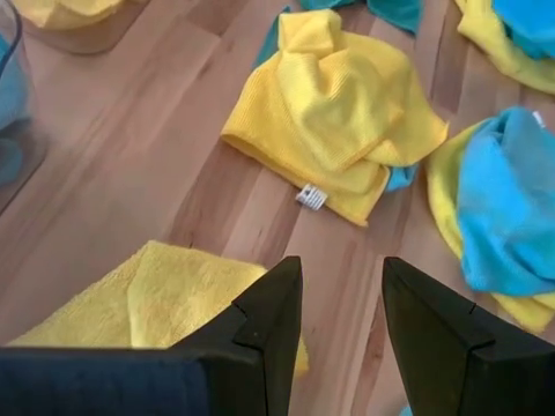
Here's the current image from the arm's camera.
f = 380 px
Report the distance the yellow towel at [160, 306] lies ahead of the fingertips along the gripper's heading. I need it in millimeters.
97 mm
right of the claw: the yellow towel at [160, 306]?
No
